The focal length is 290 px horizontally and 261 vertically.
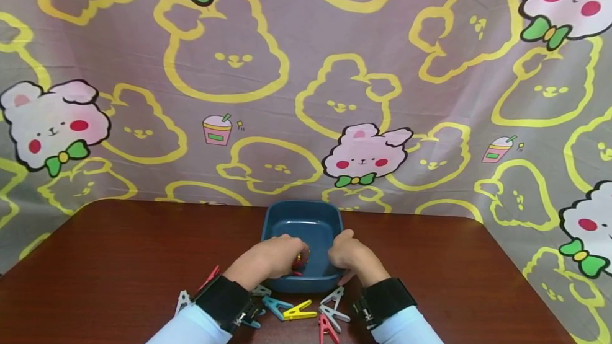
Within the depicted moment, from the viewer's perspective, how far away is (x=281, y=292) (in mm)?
523

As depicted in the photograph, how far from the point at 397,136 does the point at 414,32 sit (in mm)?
218

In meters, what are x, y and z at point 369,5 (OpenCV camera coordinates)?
(0.101, -0.289, 0.468)

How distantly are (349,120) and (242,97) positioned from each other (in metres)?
0.21

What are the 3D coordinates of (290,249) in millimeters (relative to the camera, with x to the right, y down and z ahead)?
(-26, 142, 480)

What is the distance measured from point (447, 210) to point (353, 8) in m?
0.58

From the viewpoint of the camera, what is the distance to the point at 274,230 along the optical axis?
0.68 m

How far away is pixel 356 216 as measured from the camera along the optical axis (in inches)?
30.19

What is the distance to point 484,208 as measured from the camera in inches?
28.61

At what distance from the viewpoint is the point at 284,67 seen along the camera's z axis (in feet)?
1.73

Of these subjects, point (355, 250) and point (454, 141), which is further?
point (454, 141)

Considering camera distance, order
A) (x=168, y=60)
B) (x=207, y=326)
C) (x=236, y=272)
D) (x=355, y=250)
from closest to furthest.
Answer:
(x=207, y=326)
(x=236, y=272)
(x=355, y=250)
(x=168, y=60)

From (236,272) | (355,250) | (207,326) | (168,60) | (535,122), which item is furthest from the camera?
(535,122)

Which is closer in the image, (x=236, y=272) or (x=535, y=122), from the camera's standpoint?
(x=236, y=272)

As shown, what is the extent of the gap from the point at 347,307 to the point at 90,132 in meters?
0.64

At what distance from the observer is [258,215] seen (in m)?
0.74

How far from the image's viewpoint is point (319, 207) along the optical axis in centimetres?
67.3

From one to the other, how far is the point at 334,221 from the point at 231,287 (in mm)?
337

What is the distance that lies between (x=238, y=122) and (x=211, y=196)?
0.838 feet

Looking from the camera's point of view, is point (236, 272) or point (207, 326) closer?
point (207, 326)

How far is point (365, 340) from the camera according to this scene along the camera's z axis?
17.70 inches

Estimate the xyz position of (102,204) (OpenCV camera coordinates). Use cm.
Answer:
(-49.2, 8.8, 74.7)

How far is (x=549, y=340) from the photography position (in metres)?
0.46
